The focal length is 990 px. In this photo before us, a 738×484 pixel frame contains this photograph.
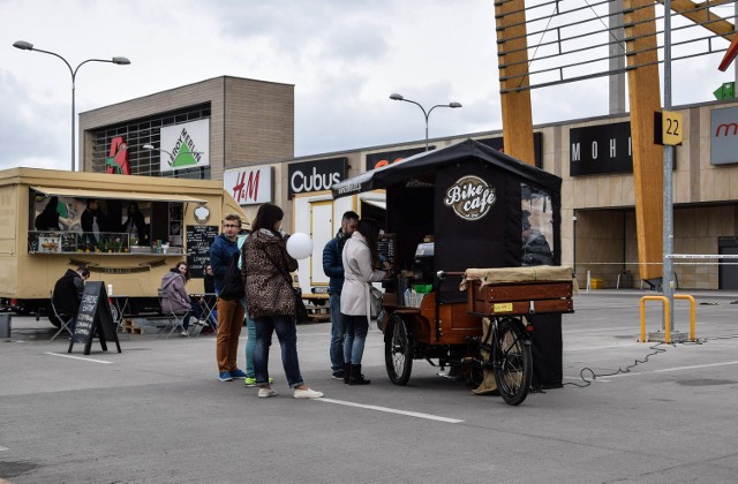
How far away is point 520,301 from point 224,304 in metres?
3.54

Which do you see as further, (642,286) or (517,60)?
(642,286)

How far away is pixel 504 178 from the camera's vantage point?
34.4 ft

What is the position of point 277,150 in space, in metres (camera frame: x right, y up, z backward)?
(-6.33, 6.33, -68.12)

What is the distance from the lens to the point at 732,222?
4559cm

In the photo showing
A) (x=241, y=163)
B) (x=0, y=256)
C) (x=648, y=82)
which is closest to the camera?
(x=0, y=256)

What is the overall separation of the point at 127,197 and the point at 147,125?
57.2 m

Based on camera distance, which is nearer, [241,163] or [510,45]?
[510,45]

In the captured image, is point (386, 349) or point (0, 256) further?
point (0, 256)

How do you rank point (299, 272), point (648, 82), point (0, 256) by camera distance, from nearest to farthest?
point (0, 256) → point (299, 272) → point (648, 82)

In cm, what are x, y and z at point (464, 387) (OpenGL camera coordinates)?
(101, -155, -1045)

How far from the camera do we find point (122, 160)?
75.8 m

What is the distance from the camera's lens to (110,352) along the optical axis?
15.1 meters

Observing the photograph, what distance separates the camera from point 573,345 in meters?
15.7

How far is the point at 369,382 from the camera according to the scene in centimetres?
1081

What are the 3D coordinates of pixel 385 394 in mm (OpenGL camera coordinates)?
(167, -1529, -9867)

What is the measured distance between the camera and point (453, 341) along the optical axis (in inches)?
396

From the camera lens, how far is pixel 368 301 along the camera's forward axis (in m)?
10.7

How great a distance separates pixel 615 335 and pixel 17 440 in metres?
12.5

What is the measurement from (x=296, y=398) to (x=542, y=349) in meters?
2.54

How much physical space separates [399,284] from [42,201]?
992 centimetres

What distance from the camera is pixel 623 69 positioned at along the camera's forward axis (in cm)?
2422

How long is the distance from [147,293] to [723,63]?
14170 mm
